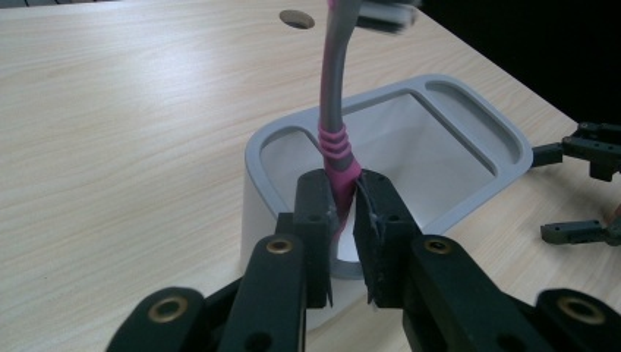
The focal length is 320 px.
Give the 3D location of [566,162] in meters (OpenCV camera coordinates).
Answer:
(0.295, -0.017, 0.365)

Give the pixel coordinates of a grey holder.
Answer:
(470,128)

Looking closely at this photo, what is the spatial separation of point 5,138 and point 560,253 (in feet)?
1.503

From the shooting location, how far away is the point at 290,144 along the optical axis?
0.469 feet

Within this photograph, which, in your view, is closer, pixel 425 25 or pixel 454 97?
pixel 454 97

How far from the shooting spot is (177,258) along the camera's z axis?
205mm

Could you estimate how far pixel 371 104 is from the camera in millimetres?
170

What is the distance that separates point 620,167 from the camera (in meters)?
0.283

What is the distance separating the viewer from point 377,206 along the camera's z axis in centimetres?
8.5

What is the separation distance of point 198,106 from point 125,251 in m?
0.142

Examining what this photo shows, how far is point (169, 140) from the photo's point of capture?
25.8 cm

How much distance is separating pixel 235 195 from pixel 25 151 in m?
0.150

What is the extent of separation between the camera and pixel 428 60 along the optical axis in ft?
1.425

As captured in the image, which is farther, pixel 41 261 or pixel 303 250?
pixel 41 261

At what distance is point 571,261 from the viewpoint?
28.0cm

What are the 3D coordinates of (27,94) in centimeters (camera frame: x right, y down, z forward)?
(-22.8, -6.6, 25.3)

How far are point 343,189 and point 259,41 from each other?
315 mm

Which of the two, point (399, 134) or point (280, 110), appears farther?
point (280, 110)
